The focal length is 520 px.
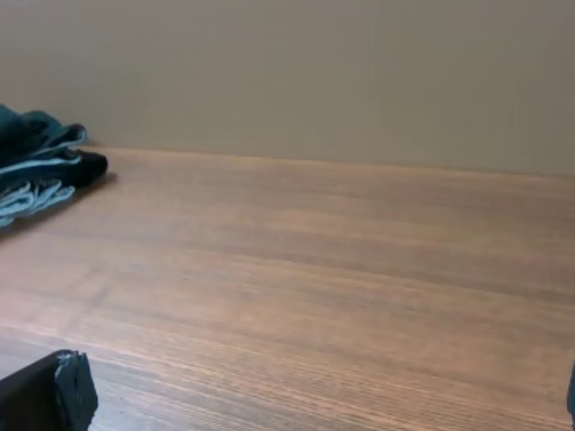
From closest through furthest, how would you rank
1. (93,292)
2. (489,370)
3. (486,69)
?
(489,370)
(93,292)
(486,69)

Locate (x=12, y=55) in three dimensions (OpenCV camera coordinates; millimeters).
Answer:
(-414, -243, 807)

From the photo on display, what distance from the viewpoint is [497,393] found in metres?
0.31

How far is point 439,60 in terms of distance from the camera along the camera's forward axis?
1.791ft

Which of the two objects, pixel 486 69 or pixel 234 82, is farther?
pixel 234 82

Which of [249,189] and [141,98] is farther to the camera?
[141,98]

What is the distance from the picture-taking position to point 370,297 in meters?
0.41

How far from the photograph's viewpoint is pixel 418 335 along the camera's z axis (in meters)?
0.37

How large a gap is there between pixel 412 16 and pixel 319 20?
107mm

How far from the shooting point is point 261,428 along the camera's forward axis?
31.8 centimetres

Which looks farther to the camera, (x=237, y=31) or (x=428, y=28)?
(x=237, y=31)

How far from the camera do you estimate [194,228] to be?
1.817 ft

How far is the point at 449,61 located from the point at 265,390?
1.284 ft

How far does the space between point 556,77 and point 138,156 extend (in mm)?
556

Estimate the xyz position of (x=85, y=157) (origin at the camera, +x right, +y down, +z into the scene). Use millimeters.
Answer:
(-253, -74, 676)

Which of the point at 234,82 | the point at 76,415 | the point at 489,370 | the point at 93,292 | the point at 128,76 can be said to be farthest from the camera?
the point at 128,76

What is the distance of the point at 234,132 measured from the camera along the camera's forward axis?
709 millimetres

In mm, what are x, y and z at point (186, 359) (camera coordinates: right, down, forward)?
(-70, 101, 381)

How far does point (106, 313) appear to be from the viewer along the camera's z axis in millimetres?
442

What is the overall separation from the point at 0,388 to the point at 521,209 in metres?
0.51

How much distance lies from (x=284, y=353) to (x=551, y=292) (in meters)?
0.21

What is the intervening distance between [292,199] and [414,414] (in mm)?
313

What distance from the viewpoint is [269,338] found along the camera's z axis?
1.270ft
